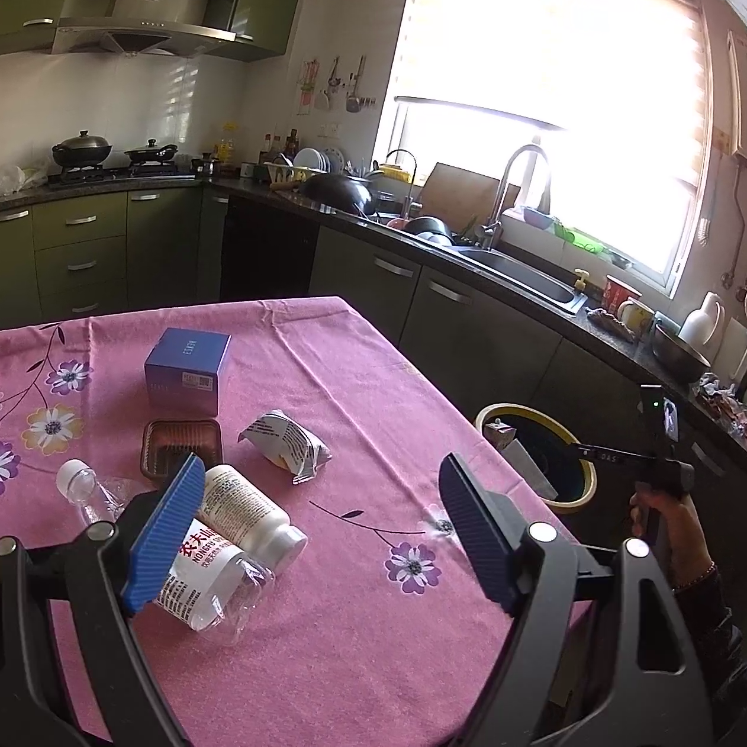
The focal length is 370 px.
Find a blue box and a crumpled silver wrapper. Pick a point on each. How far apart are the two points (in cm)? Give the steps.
Blue box: pixel (188, 369), depth ≈ 33.2 cm
Crumpled silver wrapper: pixel (286, 440), depth ≈ 31.8 cm
Offset in the image plane ≈ 11.4 cm
Depth offset = 33.2 − 31.8 = 1.4 cm
Distance = √(offset in the image plane² + depth offset²) = √(11.4² + 1.4²) = 11.5 cm
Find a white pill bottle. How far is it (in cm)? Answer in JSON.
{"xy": [247, 514], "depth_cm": 22.5}
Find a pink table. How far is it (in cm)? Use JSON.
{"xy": [354, 629], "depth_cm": 20.4}
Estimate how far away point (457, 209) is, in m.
1.23
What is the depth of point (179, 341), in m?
0.37
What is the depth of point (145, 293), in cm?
170.7
